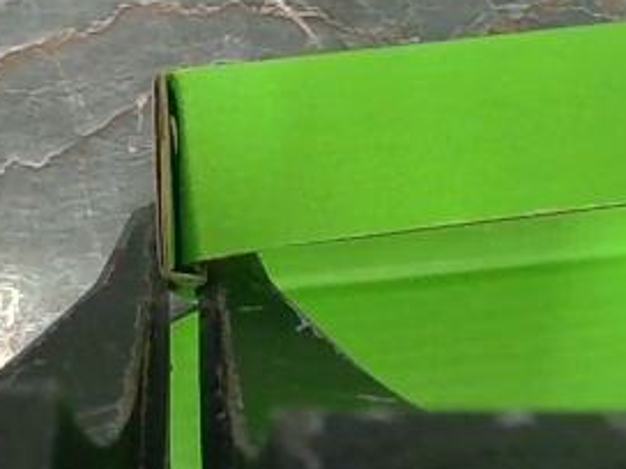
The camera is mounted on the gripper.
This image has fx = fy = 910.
What distance separates the spot at (272, 389) from the spot at (392, 65)? In centimetres, please. Digits only.
4.6

Which sits closer to the camera, the spot at (392, 65) or the spot at (551, 1), in this frame?
spot at (392, 65)

Would you say the spot at (268, 343) sits under 6.7 centimetres away from the camera?
No.

Which one is more distant from the lens: the spot at (263, 295) or the spot at (272, 389)?
spot at (263, 295)

Find the distance between the spot at (256, 116) and the camera. In centimetres, please. Digits only.
10.6

